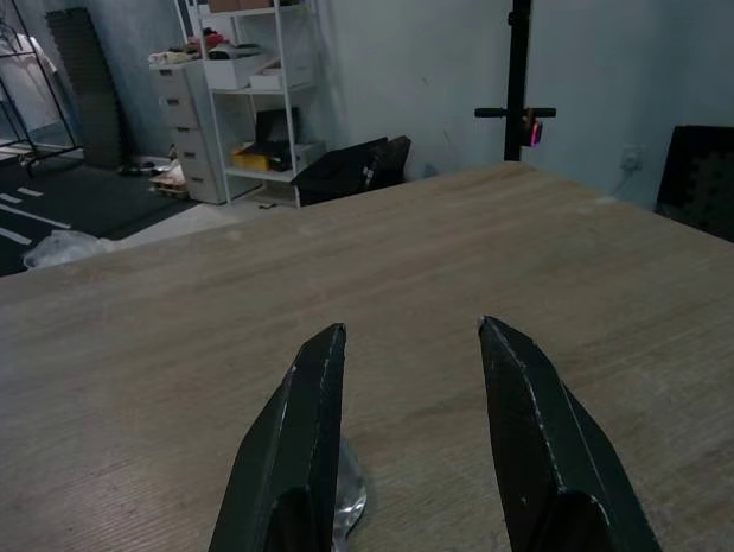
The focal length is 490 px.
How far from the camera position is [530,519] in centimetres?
7.1

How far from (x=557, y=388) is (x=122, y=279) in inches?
19.35

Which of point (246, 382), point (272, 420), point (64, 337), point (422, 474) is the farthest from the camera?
point (64, 337)

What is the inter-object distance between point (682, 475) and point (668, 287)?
19.8 cm

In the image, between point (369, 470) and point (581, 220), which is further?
point (581, 220)

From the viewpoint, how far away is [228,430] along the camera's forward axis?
30.7cm

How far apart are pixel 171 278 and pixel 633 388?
1.341 feet

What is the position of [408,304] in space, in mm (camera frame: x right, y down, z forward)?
(36, 24, 413)

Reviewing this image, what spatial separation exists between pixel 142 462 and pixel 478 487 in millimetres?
195

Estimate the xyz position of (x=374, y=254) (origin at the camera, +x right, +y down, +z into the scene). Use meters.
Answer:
(0.008, -0.021, 0.494)

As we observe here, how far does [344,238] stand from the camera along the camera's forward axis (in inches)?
20.94

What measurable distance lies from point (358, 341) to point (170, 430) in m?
0.143

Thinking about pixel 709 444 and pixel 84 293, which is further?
pixel 84 293

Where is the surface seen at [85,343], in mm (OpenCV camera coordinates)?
(-227, 55, 398)

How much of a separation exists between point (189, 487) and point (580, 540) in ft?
0.842

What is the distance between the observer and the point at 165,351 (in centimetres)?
38.0

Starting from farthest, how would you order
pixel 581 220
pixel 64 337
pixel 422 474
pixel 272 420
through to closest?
pixel 581 220 → pixel 64 337 → pixel 422 474 → pixel 272 420

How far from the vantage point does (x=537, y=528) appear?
69 mm

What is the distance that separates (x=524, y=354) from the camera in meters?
0.088

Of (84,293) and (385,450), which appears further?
(84,293)

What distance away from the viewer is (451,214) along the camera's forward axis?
568 millimetres

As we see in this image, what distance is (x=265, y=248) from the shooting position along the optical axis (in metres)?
0.522

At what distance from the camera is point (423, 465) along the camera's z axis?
0.898 ft
